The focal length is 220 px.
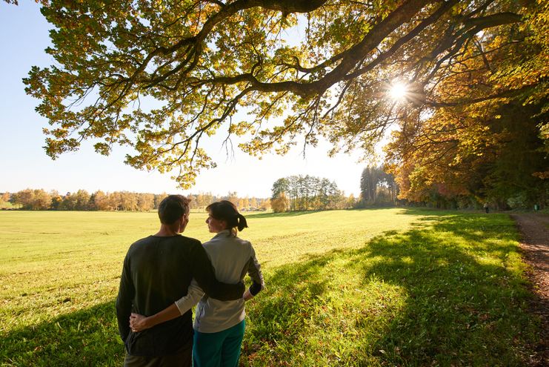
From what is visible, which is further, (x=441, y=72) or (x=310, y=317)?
(x=441, y=72)

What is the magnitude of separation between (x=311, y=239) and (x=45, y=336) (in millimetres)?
15151

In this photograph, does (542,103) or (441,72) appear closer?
(441,72)

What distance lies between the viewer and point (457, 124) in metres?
12.3

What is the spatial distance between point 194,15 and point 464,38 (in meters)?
8.25

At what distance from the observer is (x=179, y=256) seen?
204cm

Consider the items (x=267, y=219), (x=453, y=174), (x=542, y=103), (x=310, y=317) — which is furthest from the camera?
(x=267, y=219)

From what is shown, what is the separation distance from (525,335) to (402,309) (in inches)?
67.6

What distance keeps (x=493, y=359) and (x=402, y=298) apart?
5.64ft

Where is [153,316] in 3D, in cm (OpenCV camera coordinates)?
(-105, 116, 195)

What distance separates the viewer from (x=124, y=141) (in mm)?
7418

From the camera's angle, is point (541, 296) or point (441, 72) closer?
point (541, 296)

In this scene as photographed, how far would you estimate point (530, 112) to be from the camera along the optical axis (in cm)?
1416

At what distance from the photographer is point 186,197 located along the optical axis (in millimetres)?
2467

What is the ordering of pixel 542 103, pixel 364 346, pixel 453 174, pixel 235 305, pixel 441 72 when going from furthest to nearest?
pixel 453 174, pixel 542 103, pixel 441 72, pixel 364 346, pixel 235 305

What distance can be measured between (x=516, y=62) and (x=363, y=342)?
10974mm

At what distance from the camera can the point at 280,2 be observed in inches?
172

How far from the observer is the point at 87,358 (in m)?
3.66

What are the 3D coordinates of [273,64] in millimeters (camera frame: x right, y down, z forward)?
(-51, -4117, 7723)

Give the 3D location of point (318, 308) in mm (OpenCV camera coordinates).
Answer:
(909, 2603, 4652)

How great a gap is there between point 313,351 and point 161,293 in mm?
2764

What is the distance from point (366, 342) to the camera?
356cm

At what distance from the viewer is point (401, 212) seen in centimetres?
4872
